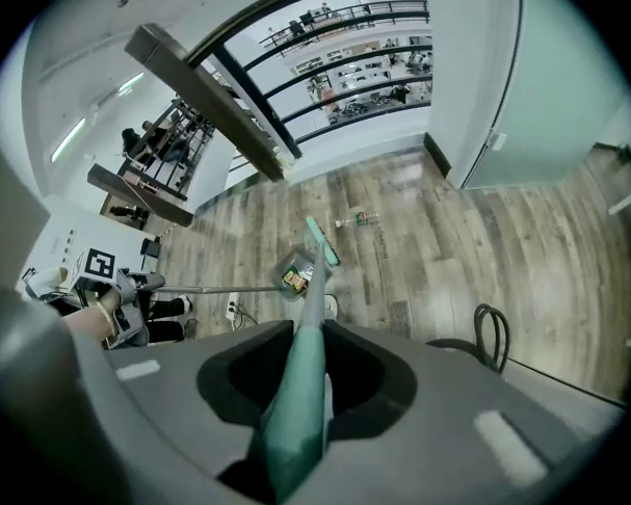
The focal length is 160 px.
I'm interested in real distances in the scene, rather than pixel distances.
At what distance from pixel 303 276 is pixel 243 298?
1.634 feet

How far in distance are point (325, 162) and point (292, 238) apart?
21.93 inches

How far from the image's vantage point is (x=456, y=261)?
61.6 cm

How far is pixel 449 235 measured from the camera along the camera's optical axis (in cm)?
65.5

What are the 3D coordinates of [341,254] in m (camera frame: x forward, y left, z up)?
(0.849, -0.141, -0.009)

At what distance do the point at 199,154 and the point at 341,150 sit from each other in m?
2.723

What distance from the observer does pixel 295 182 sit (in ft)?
3.641

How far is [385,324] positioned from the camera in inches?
26.77

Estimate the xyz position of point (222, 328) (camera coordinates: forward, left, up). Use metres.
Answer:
(1.038, 0.703, -0.593)

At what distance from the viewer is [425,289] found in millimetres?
649

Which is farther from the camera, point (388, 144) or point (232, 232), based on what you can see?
point (232, 232)

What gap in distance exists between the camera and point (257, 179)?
131.3cm

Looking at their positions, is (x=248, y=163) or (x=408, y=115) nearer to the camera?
(x=408, y=115)

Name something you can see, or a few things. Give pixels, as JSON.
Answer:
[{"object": "teal broom handle", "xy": [295, 401]}]

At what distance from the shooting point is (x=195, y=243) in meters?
1.475

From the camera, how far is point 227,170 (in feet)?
7.463

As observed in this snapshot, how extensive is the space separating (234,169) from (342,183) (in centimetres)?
267.5

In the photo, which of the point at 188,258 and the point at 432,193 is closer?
the point at 432,193
